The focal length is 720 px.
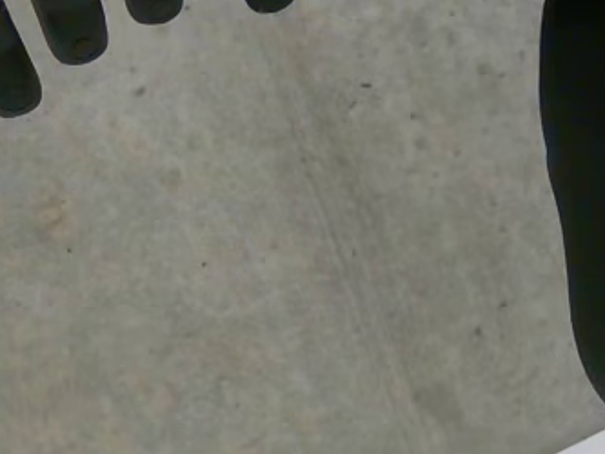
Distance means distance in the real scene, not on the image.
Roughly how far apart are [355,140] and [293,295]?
164 millimetres

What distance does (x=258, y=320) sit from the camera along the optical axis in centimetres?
67.9

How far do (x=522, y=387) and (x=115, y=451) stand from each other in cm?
41.4

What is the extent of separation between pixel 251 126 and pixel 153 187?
11.0cm

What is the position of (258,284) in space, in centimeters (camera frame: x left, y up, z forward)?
(4.2, -5.6, 68.2)

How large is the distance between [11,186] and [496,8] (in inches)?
20.15

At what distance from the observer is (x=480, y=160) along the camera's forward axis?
0.740 meters

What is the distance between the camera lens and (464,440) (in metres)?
0.716

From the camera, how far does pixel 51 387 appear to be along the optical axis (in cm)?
63.4

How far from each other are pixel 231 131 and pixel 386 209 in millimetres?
170

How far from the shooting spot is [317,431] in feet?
2.242

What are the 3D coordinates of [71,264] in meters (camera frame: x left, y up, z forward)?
(0.210, -0.034, 0.646)

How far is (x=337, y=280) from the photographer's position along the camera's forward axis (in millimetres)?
699

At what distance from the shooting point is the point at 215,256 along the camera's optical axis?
0.674 metres

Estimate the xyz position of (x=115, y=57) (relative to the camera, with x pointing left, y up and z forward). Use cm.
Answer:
(17.2, 15.5, 66.8)

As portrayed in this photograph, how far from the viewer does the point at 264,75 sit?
69.7cm

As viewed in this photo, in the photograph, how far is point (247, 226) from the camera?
2.243 feet

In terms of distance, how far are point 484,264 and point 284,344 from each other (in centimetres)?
22.3
